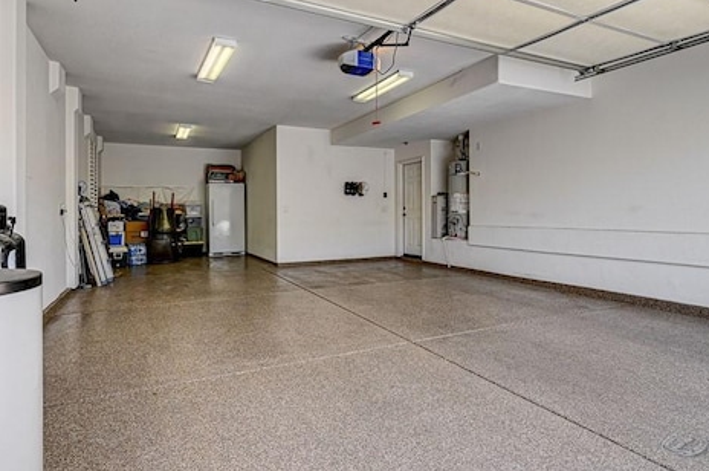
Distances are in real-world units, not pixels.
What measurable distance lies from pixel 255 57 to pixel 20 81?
2342 millimetres

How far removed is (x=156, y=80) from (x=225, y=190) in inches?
201

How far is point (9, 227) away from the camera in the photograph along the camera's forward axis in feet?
9.20

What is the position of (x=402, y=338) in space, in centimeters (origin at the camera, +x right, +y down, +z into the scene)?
(41, 89, 359)

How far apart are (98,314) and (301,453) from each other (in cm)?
354

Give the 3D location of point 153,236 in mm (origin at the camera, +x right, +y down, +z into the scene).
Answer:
(-4687, 19, 9410)

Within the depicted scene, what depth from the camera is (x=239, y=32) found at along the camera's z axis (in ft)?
13.8

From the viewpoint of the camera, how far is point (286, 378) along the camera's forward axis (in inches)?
106

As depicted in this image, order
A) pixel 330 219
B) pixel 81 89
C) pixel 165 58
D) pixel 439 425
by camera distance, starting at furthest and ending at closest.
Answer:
pixel 330 219 → pixel 81 89 → pixel 165 58 → pixel 439 425

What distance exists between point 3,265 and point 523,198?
20.9 ft

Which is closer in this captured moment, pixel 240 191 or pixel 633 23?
pixel 633 23

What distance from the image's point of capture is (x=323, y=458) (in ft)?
5.99

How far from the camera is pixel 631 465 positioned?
5.97 ft

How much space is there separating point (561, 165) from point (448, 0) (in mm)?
3505

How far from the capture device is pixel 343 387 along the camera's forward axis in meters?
2.57

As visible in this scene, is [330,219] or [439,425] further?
[330,219]

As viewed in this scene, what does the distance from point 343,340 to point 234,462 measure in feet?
5.94

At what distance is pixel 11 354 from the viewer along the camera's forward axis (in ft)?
4.21

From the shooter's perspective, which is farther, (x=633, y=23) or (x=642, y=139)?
(x=642, y=139)

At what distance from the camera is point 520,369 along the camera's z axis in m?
2.92

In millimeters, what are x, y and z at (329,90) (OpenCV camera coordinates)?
(-392, -2174, 6213)

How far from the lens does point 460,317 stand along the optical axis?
14.4 feet

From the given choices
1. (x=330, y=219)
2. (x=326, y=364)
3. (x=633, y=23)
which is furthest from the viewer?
(x=330, y=219)
